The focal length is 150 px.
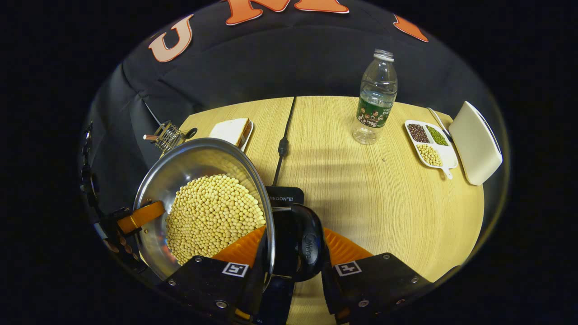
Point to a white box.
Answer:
(474,142)

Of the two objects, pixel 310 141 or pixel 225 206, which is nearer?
pixel 225 206

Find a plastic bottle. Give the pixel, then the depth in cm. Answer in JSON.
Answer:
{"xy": [375, 101], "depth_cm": 18.0}

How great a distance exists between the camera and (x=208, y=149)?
0.574 ft

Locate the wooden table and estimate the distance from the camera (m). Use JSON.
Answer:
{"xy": [361, 194], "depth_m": 0.237}

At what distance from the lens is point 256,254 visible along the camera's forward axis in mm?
83

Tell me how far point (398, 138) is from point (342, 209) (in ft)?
0.832

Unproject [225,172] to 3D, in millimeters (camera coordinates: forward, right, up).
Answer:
(207, -99, -11)

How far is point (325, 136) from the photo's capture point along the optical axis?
0.327 meters

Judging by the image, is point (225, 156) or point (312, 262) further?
point (225, 156)

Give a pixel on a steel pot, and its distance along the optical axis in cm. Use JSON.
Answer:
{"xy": [189, 162], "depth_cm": 19.6}

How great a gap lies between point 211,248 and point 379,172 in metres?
0.330

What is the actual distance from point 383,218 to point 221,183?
283 mm

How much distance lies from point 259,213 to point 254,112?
38.4 centimetres

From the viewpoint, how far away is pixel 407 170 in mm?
239

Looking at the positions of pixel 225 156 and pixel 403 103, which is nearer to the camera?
pixel 225 156

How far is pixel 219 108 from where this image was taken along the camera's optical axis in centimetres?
51.4

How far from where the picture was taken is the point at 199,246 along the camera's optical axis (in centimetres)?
14.8

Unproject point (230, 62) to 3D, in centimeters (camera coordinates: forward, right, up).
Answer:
(34.6, -20.9, 41.1)

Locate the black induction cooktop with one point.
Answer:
[284, 197]

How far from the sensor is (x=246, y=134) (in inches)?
13.63

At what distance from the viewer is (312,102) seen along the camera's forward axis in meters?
0.420
